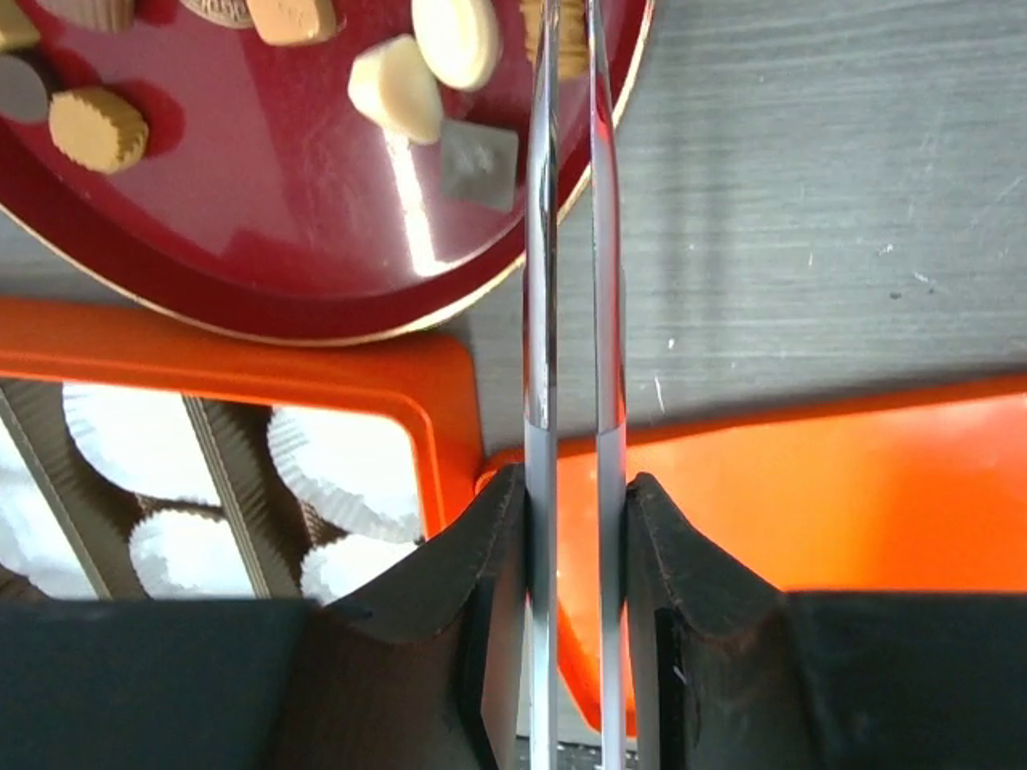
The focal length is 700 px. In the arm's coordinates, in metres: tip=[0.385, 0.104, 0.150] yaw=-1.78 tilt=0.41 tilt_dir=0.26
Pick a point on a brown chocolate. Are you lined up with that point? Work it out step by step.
Brown chocolate: pixel (18, 76)
Spot straight below the gripper: (648, 270)
Offset right in the image ≈ -0.235 m
Offset up in the image ≈ 0.067 m
Image right, in the arm's axes = (cos(yaw), sin(yaw)) = (cos(-1.78), sin(-1.78)) = (-0.208, -0.978)
Image up, in the arm's axes = (-sin(yaw), cos(yaw)) = (0.978, -0.208)
Move = offset right × image right + offset up × image up = -0.235 × (-0.208, -0.978) + 0.067 × (0.978, -0.208) = (0.114, 0.216) m
Target = tip + move = (0.385, 0.104) + (0.114, 0.216) = (0.499, 0.320) m
Length of the move = √(0.114² + 0.216²) = 0.244 m
Lined up (within 0.02 m)? 0.244 ≥ 0.02, so no
